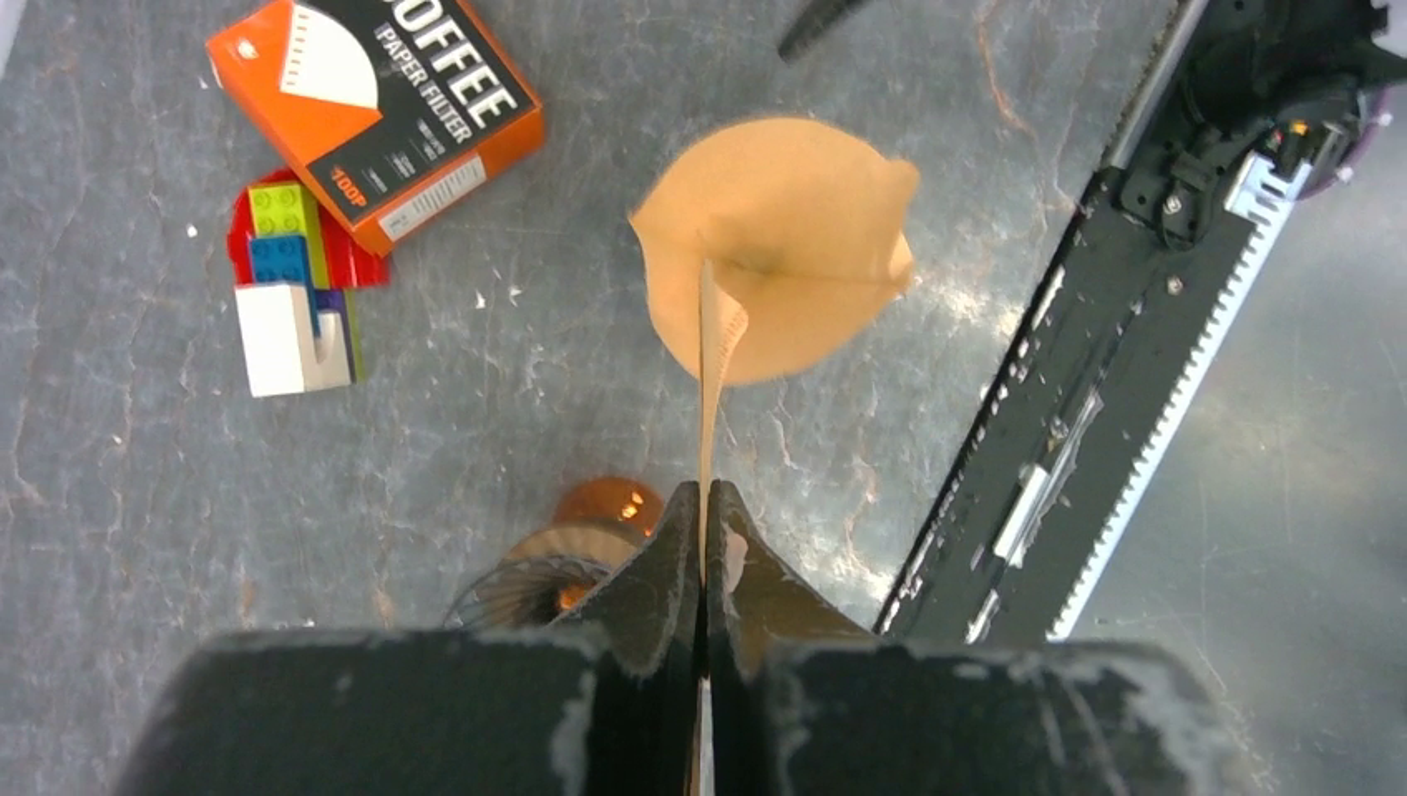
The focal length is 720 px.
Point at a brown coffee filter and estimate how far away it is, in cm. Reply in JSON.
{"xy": [769, 216], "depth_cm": 32.4}
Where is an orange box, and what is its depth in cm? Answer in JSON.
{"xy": [384, 92], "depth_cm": 41.5}
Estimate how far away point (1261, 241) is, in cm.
49.8
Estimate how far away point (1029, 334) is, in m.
0.504
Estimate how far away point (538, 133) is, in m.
0.462
